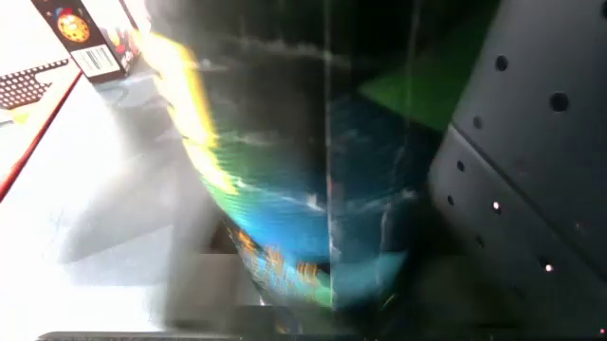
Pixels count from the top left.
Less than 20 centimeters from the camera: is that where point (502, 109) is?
yep
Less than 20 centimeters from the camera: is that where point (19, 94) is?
nope
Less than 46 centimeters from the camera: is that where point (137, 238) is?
yep
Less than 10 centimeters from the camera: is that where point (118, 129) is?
nope
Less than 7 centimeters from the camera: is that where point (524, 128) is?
nope
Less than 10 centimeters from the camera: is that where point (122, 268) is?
nope
